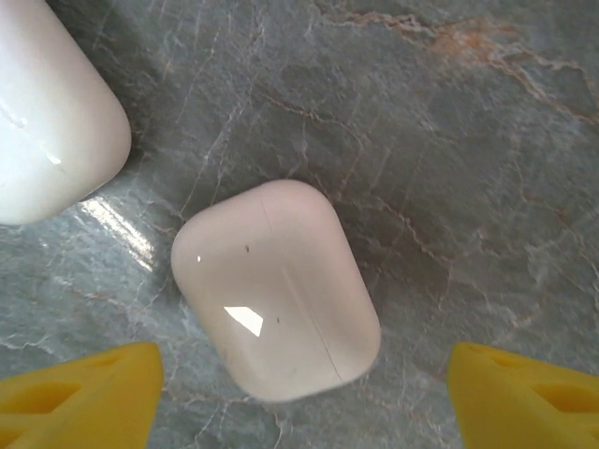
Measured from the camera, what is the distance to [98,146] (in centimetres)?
8.0

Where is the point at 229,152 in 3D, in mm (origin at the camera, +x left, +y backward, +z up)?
(20, -98, 19)

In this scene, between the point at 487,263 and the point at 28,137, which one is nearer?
the point at 28,137

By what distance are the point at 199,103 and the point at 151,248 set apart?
0.043 metres

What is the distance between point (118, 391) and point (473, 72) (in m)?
0.111

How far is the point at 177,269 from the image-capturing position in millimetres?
91

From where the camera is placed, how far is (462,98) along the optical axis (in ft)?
0.311

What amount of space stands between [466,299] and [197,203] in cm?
8.6

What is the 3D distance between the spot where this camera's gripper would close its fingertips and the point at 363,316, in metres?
0.019

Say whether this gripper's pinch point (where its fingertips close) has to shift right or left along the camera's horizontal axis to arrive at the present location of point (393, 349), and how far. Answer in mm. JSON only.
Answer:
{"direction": "right", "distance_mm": 29}

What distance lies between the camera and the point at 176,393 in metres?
0.121

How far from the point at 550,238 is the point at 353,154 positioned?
6.5cm

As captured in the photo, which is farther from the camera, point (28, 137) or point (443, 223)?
point (443, 223)

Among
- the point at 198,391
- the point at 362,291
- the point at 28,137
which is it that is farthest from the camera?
the point at 198,391

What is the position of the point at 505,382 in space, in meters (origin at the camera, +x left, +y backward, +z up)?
(-0.039, -0.069, -0.031)

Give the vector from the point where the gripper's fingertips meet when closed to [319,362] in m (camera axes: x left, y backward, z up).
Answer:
(-0.004, -0.003, -0.002)

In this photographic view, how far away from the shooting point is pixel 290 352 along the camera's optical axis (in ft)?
0.312

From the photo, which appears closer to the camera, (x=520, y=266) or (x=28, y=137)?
(x=28, y=137)

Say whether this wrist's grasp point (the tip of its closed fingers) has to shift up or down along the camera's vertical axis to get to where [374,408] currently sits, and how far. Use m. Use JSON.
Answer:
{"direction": "down", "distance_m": 0.029}

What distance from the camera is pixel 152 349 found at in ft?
0.289

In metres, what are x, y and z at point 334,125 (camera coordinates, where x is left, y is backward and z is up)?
(-0.008, -0.096, 0.025)

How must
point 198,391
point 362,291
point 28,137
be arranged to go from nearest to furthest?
point 28,137, point 362,291, point 198,391

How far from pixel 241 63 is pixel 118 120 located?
0.106ft

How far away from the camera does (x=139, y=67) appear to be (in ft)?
0.298

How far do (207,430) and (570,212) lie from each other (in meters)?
0.136

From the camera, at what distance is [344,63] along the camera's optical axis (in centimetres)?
9.2

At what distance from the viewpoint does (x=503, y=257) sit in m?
0.109
